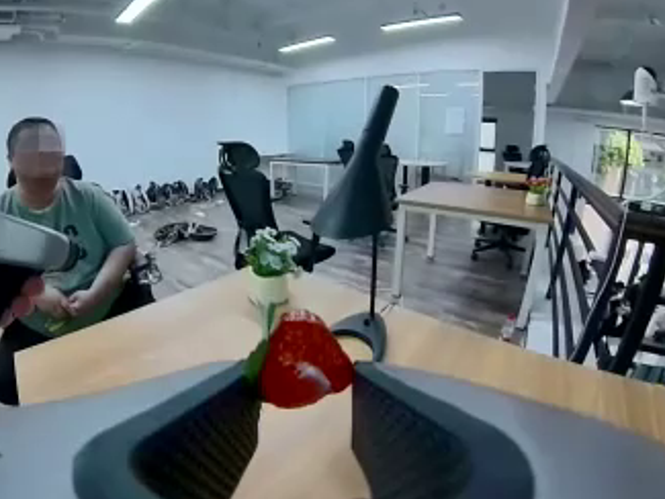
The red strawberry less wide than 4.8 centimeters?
Yes.
